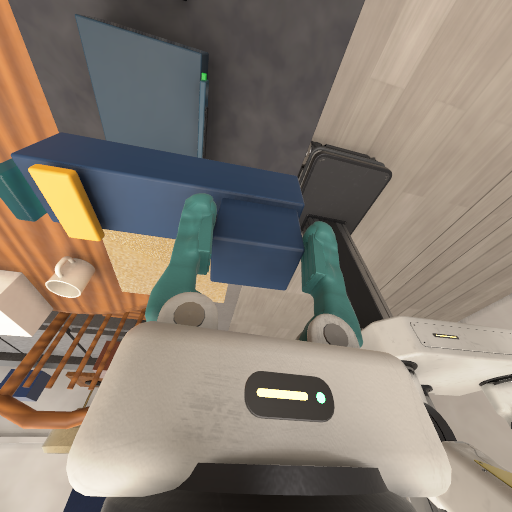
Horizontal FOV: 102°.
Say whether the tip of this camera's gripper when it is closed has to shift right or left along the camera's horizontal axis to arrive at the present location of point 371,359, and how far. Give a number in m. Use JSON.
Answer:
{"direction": "right", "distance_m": 0.027}

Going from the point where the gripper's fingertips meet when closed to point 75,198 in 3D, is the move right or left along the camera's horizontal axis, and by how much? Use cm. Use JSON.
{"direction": "left", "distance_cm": 11.1}

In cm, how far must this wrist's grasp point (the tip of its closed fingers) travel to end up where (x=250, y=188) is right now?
3.4

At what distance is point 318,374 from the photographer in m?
0.05

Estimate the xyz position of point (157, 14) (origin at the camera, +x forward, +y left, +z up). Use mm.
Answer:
(270, 128, 315)

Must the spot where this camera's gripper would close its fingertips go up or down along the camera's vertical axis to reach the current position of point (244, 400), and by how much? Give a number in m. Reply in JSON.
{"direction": "down", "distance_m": 0.046}

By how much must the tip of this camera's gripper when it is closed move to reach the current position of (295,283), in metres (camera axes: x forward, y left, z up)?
(1.857, -0.374, -0.281)

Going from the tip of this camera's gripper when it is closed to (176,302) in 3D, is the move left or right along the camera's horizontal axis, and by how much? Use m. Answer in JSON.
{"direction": "left", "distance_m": 0.028}

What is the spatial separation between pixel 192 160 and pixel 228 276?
0.304 ft

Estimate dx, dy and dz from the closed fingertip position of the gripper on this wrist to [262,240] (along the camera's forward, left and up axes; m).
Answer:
(-0.009, -0.001, -0.010)

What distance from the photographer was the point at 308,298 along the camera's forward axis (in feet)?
7.10

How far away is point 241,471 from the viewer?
0.102 ft

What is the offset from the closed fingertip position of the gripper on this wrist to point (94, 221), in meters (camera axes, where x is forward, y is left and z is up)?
(0.019, 0.112, 0.005)

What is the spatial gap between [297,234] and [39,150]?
6.56 inches

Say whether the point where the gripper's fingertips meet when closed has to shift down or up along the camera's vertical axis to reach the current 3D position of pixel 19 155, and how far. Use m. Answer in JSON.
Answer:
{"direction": "up", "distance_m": 0.040}

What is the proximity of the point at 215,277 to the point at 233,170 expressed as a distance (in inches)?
3.22

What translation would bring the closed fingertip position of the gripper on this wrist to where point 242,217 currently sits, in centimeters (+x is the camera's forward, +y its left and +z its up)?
(0.3, 1.1, 0.5)

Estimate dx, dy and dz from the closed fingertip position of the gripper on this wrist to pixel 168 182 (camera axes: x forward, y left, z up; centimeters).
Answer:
(0.8, 5.8, 2.8)

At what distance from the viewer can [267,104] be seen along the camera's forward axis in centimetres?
33.9

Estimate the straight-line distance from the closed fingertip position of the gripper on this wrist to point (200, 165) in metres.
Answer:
0.07
